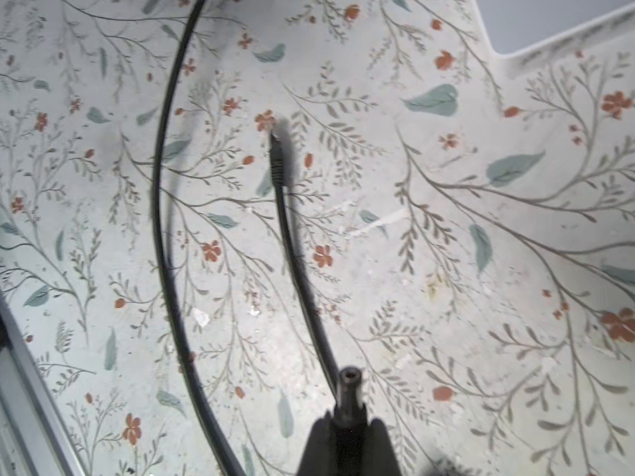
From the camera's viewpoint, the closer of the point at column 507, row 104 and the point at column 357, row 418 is the point at column 357, row 418.
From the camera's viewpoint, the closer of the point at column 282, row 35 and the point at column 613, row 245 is the point at column 613, row 245.
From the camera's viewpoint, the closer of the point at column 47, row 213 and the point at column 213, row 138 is the point at column 213, row 138.
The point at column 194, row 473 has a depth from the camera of 27.1 centimetres.
